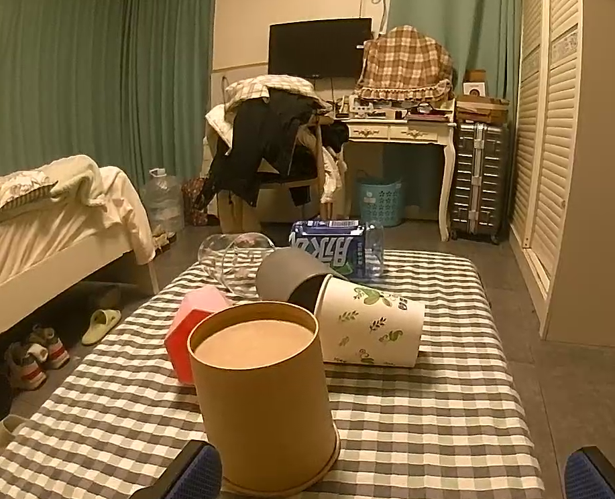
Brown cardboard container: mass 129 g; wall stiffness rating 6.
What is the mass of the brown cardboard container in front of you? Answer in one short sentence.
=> The brown cardboard container has a mass of 129 g.
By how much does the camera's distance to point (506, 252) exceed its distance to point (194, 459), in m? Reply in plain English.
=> My estimate is 2.0 m.
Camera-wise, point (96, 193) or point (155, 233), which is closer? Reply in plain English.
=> Point (96, 193), I think.
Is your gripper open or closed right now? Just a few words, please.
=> It is open
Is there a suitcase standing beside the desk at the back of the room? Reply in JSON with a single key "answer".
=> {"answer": "yes"}
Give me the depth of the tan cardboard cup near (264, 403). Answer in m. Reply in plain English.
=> The tan cardboard cup near (264, 403) sits about 0.2 m away.
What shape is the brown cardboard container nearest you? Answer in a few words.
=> Roughly cylindrical
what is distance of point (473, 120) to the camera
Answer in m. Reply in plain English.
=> Point (473, 120) sits about 2.2 m away.
